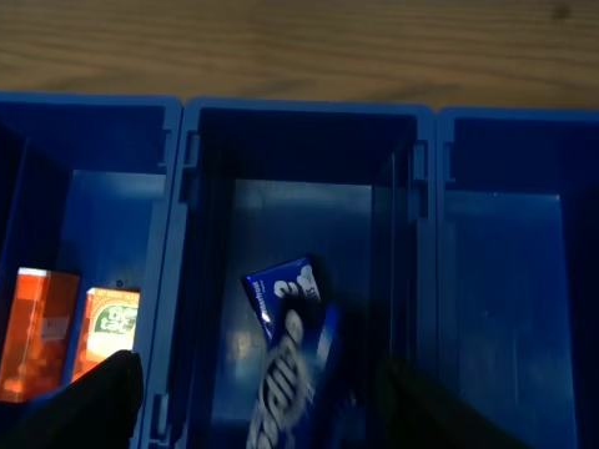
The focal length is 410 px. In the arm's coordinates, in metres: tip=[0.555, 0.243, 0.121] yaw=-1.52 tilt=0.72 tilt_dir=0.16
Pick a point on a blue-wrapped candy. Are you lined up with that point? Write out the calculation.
Blue-wrapped candy: pixel (285, 331)
Going straight down, the gripper lands at: (281, 338)
Error right in the image ≈ 0.001 m
Error up in the image ≈ 0.004 m
Image right, in the arm's axes = (cos(yaw), sin(yaw)) = (cos(-1.52), sin(-1.52)) = (0.051, -0.999)
Image up, in the arm's axes = (-sin(yaw), cos(yaw)) = (0.999, 0.051)
Move = error right × image right + error up × image up = 0.001 × (0.051, -0.999) + 0.004 × (0.999, 0.051) = (0.004, -0.001) m
Goal = tip + move = (0.555, 0.243) + (0.004, -0.001) = (0.559, 0.242) m
Length of the move = √(0.004² + (-0.001)²) = 0.004 m
Lined up (within 0.02 m)? 0.004 < 0.02, so yes
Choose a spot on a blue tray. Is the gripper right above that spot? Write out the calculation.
Blue tray: pixel (66, 102)
Going straight down, the gripper lands at: (281, 338)
Error right in the image ≈ -0.092 m
Error up in the image ≈ 0.097 m
Image right, in the arm's axes = (cos(yaw), sin(yaw)) = (cos(-1.52), sin(-1.52)) = (0.051, -0.999)
Image up, in the arm's axes = (-sin(yaw), cos(yaw)) = (0.999, 0.051)
Move = error right × image right + error up × image up = -0.092 × (0.051, -0.999) + 0.097 × (0.999, 0.051) = (0.092, 0.097) m
Goal = tip + move = (0.555, 0.243) + (0.092, 0.097) = (0.647, 0.340) m
Length of the move = √(0.092² + 0.097²) = 0.134 m
Lined up (within 0.02 m)? 0.134 ≥ 0.02, so no
